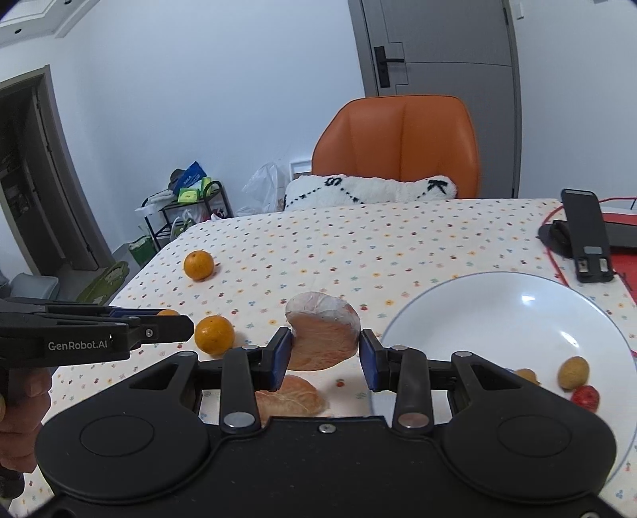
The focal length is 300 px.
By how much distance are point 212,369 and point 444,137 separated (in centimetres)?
71.2

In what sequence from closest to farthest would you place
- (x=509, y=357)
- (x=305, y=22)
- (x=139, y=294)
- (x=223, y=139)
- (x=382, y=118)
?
(x=509, y=357)
(x=139, y=294)
(x=382, y=118)
(x=305, y=22)
(x=223, y=139)

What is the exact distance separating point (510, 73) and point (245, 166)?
1.691 metres

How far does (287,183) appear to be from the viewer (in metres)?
1.655

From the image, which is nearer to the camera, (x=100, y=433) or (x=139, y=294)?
(x=100, y=433)

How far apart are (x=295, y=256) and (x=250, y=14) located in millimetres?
1661

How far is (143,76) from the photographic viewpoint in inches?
57.27

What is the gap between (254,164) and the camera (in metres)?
1.752

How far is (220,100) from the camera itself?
1.533 m

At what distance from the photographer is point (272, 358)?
0.327 feet

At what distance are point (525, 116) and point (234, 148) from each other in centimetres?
173.1

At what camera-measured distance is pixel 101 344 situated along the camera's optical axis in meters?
0.110

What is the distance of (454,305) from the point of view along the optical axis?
229 mm

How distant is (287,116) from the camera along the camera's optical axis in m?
1.552

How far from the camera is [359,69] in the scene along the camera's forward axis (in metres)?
1.334

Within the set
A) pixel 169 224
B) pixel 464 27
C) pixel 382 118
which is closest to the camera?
pixel 382 118

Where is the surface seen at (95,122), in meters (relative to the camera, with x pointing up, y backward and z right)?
(1.158, -1.681, -1.912)

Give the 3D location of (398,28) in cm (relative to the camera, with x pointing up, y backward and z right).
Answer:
(120.9, -114.5, 36.7)

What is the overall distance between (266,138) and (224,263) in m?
1.457

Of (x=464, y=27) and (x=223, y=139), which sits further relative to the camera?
(x=223, y=139)

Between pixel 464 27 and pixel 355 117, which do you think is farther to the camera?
pixel 464 27

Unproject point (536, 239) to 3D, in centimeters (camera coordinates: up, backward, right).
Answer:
(3.2, -32.4, 27.8)

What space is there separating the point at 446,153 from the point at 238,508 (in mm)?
732
